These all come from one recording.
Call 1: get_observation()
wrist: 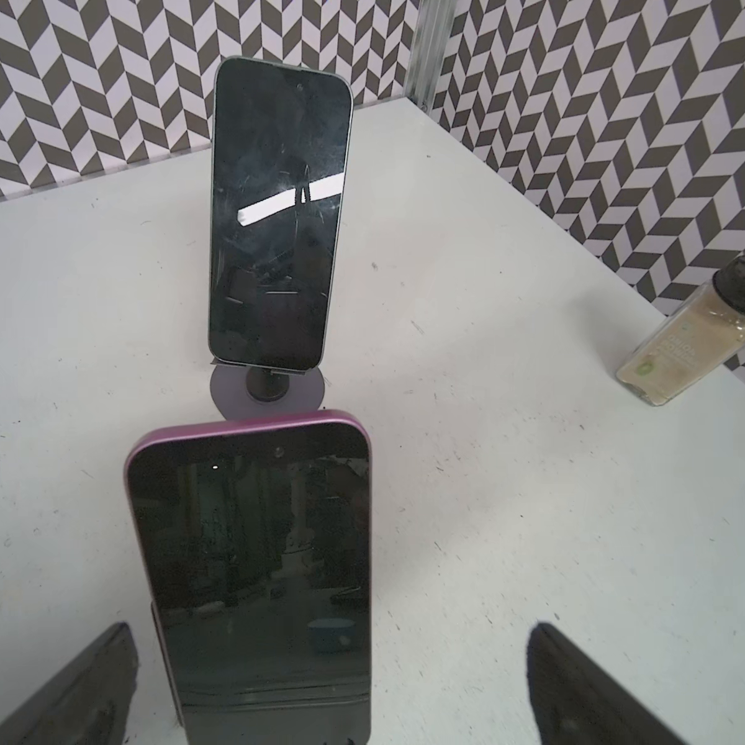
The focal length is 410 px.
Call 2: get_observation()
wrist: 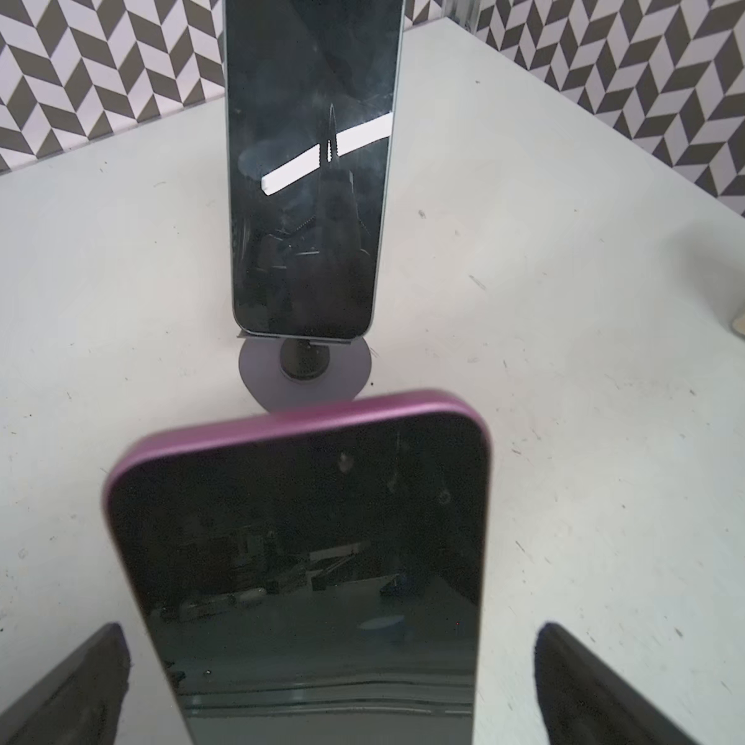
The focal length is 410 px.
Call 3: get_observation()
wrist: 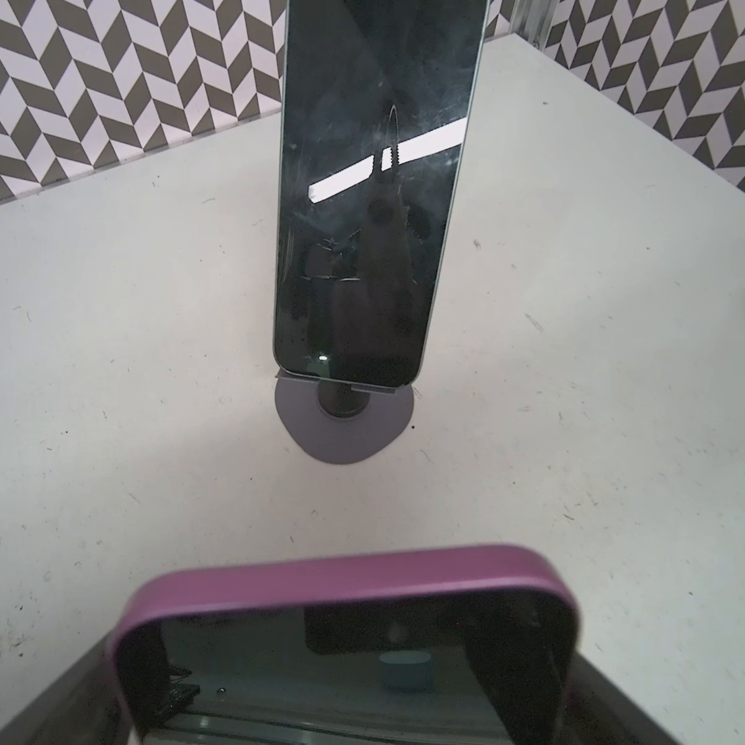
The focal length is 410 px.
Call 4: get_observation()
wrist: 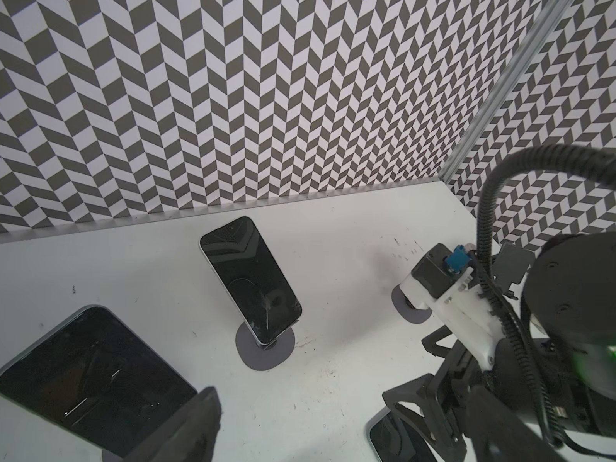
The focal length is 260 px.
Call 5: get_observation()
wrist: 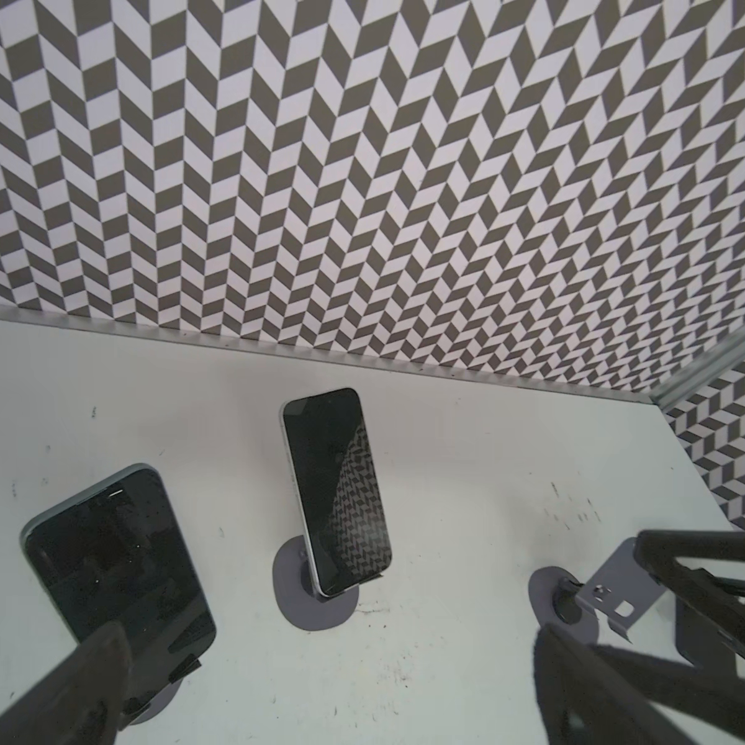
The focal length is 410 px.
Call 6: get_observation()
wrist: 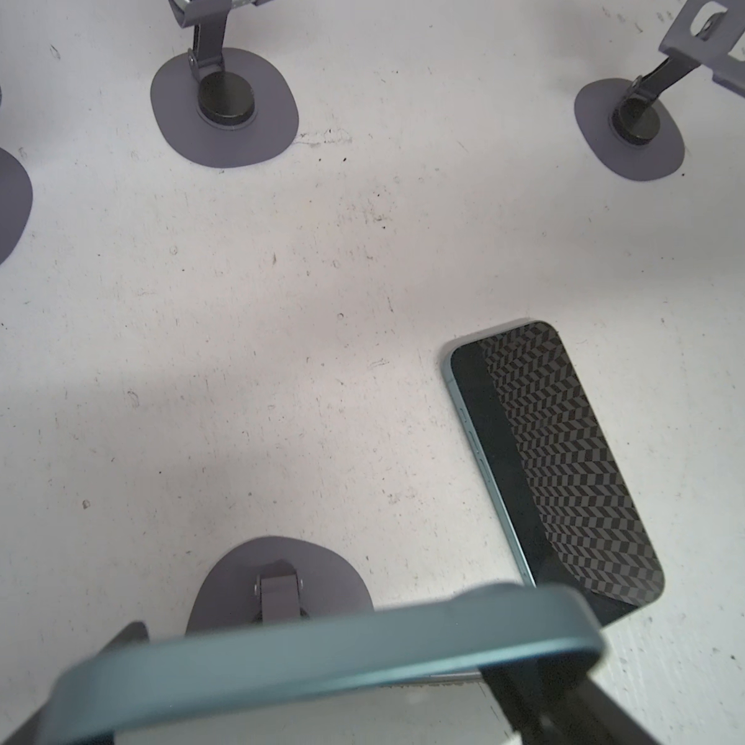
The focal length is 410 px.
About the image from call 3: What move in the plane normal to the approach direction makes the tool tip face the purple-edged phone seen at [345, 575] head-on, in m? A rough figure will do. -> 0.00 m right, 0.04 m up
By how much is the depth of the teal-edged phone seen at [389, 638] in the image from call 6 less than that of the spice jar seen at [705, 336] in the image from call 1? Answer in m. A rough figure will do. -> 0.23 m
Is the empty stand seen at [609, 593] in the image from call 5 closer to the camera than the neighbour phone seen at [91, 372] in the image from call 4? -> No
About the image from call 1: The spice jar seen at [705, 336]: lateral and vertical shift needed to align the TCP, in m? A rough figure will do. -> 0.26 m right, 0.00 m up
